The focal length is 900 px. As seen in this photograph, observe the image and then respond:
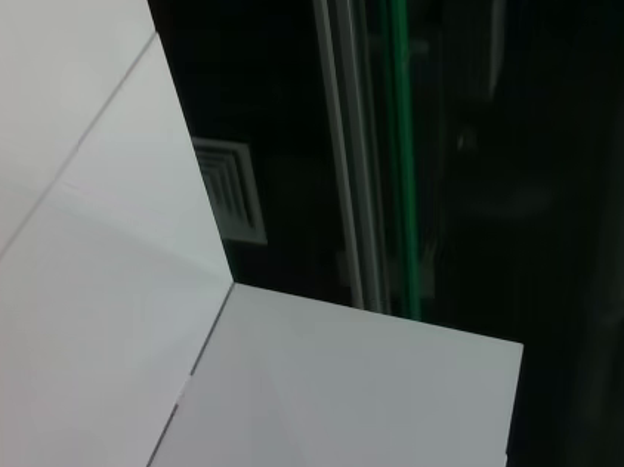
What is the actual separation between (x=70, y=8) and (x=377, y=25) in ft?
6.712

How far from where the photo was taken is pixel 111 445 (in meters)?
0.957

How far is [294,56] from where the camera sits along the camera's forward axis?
2.856 metres

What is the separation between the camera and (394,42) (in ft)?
9.099

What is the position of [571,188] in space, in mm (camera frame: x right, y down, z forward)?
(889, -155, 3062)

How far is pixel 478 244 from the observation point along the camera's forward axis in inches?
134.63

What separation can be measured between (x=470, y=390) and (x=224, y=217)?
256.6cm

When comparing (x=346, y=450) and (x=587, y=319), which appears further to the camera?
(x=587, y=319)

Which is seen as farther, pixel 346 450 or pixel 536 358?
pixel 536 358

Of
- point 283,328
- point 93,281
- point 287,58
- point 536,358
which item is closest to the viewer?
point 93,281

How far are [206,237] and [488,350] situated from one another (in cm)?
38.5

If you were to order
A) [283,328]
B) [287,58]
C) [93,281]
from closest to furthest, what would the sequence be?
[93,281] → [283,328] → [287,58]

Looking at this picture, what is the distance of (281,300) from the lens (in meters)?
1.203

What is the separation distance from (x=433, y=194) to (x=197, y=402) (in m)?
2.281

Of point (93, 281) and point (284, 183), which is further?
point (284, 183)

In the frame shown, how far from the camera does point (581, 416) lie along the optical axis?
410.4cm

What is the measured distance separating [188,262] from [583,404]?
3.329 m

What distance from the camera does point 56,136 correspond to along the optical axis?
2.641 feet

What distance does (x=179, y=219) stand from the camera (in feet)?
3.462

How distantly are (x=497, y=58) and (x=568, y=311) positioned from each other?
1266 mm

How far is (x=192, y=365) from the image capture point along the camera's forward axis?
113.2 cm

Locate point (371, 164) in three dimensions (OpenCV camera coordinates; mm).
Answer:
(209, -241, 3145)

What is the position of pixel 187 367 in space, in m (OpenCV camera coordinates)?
(-0.154, 0.165, 1.113)
